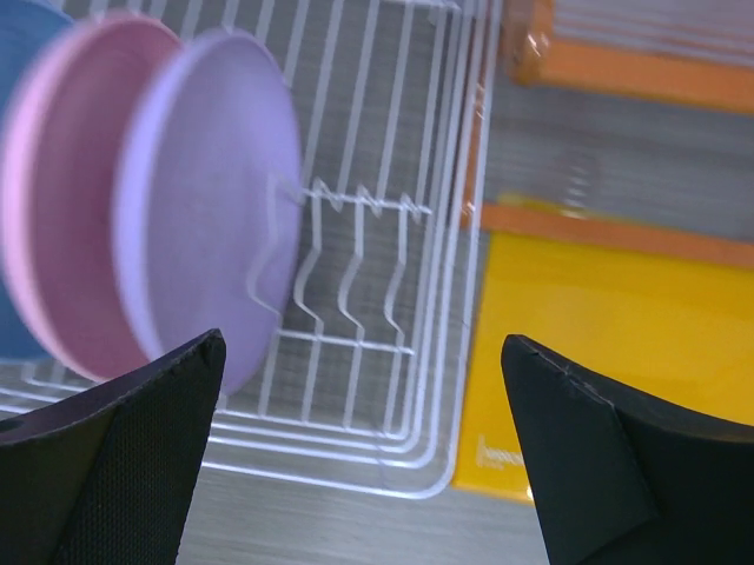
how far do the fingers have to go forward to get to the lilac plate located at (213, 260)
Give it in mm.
98 mm
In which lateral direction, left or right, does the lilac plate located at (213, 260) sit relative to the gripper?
left
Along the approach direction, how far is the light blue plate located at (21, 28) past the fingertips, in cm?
16.6 cm
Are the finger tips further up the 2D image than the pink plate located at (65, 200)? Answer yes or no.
no
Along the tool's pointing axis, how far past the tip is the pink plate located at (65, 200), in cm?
7.1 cm
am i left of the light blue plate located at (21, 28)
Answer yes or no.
no
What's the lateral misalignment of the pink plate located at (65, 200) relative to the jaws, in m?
left 0.128 m
